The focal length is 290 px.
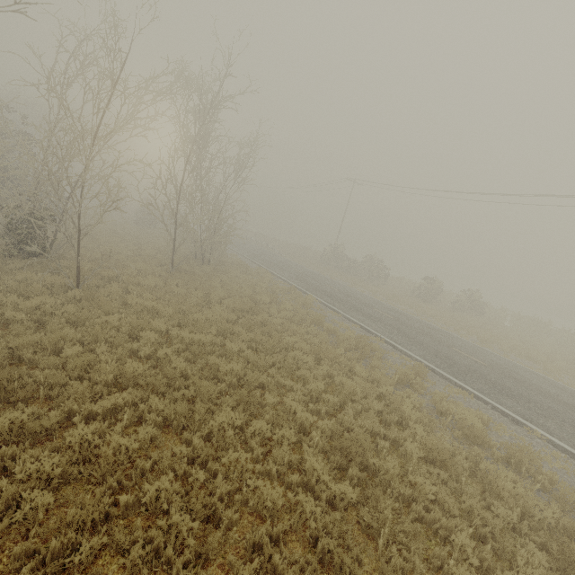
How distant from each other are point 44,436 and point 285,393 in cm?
551

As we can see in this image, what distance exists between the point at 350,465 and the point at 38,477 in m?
5.48

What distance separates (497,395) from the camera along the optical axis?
429 inches

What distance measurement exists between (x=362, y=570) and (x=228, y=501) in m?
2.29

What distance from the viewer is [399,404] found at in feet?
27.6

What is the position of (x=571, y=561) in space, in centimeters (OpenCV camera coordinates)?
(499, 481, 504)

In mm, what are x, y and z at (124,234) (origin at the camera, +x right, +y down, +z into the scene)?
(-15066, -4939, 26562)

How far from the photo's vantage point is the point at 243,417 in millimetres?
6492

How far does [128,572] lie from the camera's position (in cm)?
377

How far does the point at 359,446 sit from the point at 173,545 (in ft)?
13.4

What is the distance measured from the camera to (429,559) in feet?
15.6

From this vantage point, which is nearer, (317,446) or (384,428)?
(317,446)

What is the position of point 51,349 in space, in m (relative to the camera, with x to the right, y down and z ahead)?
(-6.20, 1.62, 7.56)

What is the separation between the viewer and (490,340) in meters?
19.3

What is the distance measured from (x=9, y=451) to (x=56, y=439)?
2.59 ft

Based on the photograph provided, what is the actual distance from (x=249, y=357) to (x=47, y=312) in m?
6.71

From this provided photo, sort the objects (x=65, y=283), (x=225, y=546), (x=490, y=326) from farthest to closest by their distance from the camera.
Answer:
(x=490, y=326) → (x=65, y=283) → (x=225, y=546)

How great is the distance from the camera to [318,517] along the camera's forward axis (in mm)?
4570

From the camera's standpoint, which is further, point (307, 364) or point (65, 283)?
point (65, 283)

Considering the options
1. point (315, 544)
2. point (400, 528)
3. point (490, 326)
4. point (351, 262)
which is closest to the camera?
point (315, 544)

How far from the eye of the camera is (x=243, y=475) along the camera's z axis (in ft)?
17.1

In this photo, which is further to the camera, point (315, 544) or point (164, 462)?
point (164, 462)

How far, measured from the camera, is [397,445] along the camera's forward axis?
732 cm
